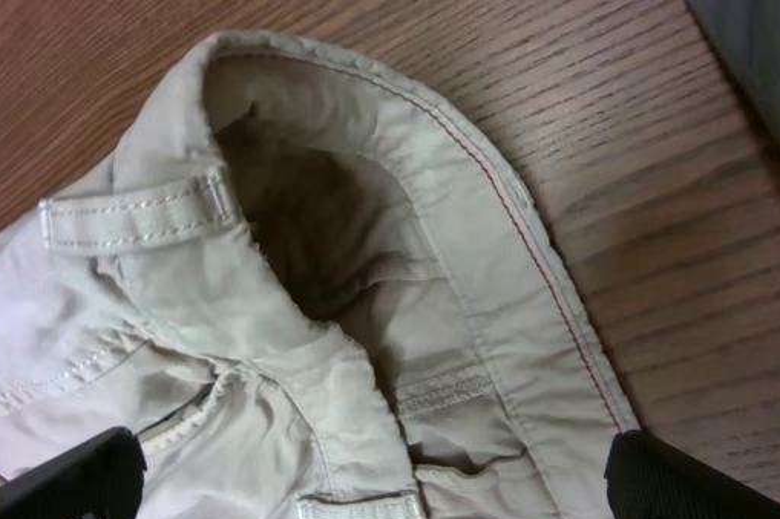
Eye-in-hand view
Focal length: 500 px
After a 18 centimeters push forward along its pointing axis, is the end effector still shy of the waistband near (x=347, y=306)? Format: JSON -> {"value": false}
left or right of the jaws: the waistband near (x=347, y=306)
Format: JSON -> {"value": "left"}
